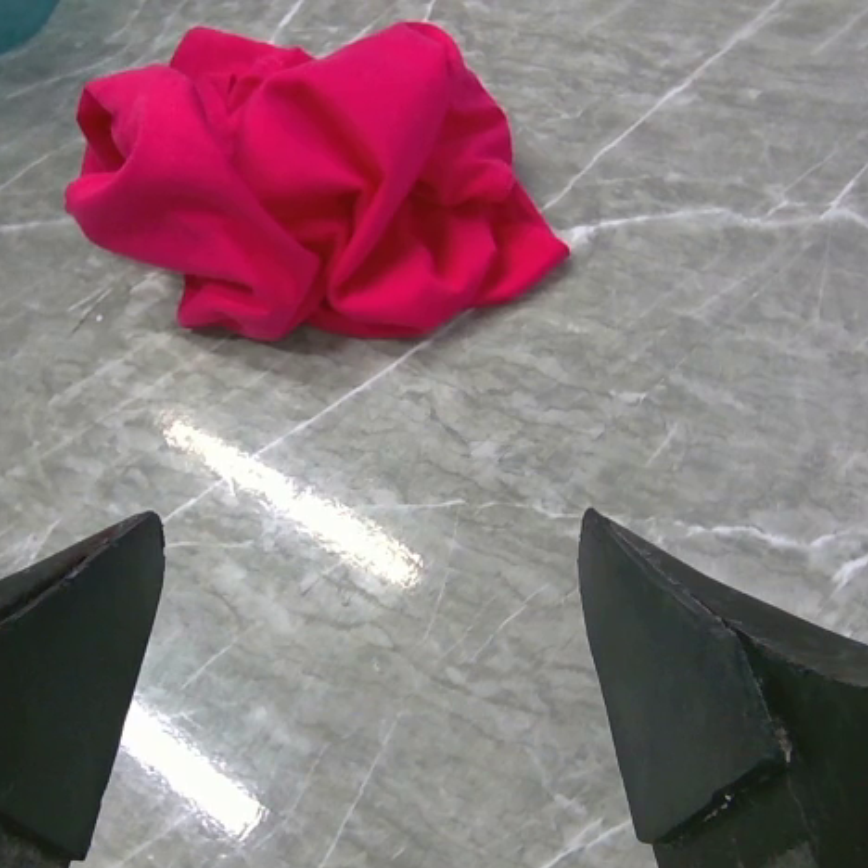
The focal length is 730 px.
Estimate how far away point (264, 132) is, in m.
0.339
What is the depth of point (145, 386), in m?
0.409
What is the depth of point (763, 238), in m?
0.389
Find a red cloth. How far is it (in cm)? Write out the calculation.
Pixel: (338, 193)
Edges: (69, 186), (514, 178)
Size in pixels = sqrt((514 - 69)^2 + (186 - 178)^2) = 445 px
Real size ≈ 22.5 cm
Depth = focal length * real size / size in pixels = 730 * 22.5 / 445 = 36.9 cm
